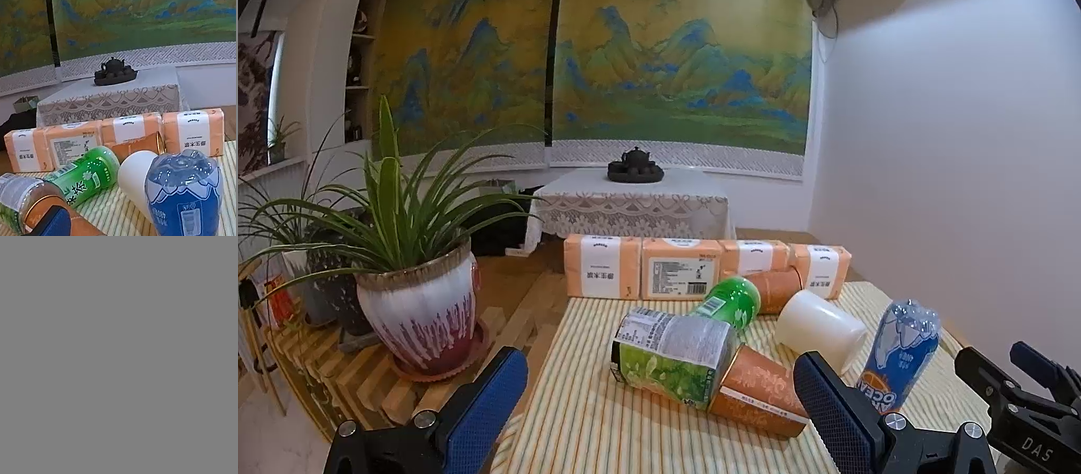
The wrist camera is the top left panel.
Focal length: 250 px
Prompt: Work out which of the spot at pixel (168, 156) and the spot at pixel (31, 105) is closer to the camera.
Options: the spot at pixel (168, 156) | the spot at pixel (31, 105)
Response: the spot at pixel (168, 156)

Prompt: Ranking the white cup at (136, 179) and the spot at pixel (14, 91) by distance from the camera, which comes out farther?
Options: the spot at pixel (14, 91) | the white cup at (136, 179)
Response: the spot at pixel (14, 91)

Prompt: Is the spot at pixel (117, 47) less than 9 ft out from the lens?
Options: Yes | No
Response: Yes

Prompt: How distant is the spot at pixel (14, 91) from the white cup at (136, 179)?
Options: 6 ft | 4 ft
Response: 6 ft

Prompt: Tell me the distance from the camera to the spot at pixel (6, 157).
Options: 10 ft | 5 ft
Response: 5 ft

